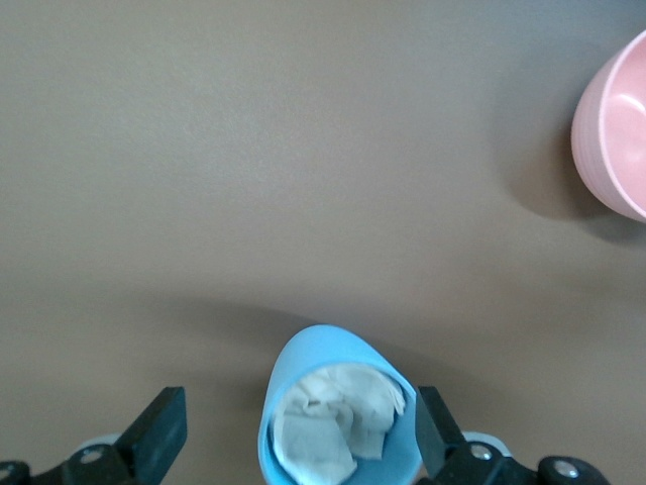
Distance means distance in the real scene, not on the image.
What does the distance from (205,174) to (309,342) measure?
0.132 metres

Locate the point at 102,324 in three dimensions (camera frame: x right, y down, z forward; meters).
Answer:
(-0.152, 0.053, 0.264)

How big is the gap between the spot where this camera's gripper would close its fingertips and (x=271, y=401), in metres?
0.026

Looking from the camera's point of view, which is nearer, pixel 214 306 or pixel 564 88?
pixel 214 306

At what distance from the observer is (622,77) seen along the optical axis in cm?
27.8

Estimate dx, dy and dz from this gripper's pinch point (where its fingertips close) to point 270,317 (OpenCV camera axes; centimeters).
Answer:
(-3.0, -1.2, 11.4)

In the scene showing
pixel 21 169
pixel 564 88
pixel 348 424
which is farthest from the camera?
pixel 564 88

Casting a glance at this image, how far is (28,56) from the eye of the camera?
0.246m

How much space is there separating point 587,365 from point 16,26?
1.554 feet

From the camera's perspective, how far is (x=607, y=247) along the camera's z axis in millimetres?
309

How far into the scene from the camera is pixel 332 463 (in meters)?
0.202

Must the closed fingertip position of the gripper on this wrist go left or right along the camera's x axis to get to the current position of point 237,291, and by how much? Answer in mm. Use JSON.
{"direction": "left", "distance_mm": 52}

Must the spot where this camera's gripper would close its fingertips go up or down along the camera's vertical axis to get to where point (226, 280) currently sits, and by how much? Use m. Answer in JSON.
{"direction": "up", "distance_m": 0.039}

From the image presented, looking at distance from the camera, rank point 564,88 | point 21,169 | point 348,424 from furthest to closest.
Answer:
1. point 564,88
2. point 21,169
3. point 348,424

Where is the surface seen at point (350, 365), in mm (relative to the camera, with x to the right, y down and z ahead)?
(13, 61, 203)

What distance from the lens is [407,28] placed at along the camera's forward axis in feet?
0.905

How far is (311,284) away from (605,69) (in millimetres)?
240

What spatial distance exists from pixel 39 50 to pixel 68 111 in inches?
1.59

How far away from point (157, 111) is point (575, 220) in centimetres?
31.8

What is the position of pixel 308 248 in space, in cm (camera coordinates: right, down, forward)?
(-1.3, 0.1, 27.8)

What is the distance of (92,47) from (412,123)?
0.219 meters

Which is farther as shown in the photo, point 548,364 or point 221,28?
point 548,364

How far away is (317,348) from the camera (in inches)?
8.60

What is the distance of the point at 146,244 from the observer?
0.865 ft

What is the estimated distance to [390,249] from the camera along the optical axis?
0.286 metres

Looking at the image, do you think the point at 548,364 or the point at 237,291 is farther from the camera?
the point at 548,364

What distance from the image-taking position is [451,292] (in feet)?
0.966
